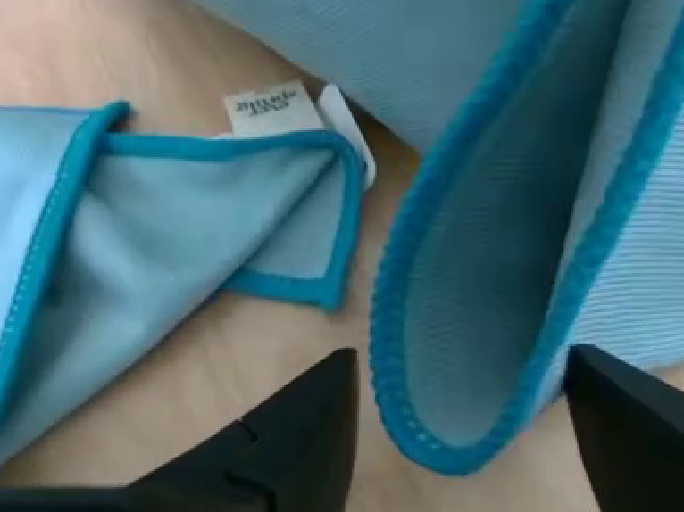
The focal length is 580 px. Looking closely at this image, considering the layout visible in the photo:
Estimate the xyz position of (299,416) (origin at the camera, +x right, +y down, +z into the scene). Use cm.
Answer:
(-0.5, 2.1, 7.6)

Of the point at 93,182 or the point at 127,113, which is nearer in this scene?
the point at 93,182

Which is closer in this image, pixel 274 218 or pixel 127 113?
pixel 274 218

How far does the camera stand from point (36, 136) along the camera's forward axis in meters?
0.159

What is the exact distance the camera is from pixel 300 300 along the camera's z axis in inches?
5.78

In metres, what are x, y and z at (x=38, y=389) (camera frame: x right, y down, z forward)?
(-0.066, 0.030, 0.134)

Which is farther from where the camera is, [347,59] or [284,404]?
[347,59]

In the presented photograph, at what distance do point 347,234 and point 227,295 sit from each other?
1.35 inches

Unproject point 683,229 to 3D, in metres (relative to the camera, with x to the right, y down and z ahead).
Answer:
(0.069, -0.006, 0.110)

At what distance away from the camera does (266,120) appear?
17.3 cm

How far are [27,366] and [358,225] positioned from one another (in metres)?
0.083

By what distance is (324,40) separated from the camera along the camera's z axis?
5.76 inches

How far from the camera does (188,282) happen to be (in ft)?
0.474

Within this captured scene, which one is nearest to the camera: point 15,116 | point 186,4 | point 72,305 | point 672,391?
point 672,391

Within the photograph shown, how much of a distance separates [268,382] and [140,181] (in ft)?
0.208

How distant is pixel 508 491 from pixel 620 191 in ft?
0.244

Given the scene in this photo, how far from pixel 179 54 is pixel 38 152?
2.32 inches

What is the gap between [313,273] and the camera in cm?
15.0

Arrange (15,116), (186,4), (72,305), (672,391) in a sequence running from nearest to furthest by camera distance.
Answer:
(672,391) → (72,305) → (15,116) → (186,4)

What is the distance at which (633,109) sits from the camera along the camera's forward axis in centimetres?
8.2

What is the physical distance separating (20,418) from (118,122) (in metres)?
0.087

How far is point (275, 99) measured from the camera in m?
0.178

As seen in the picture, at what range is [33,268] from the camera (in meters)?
0.137
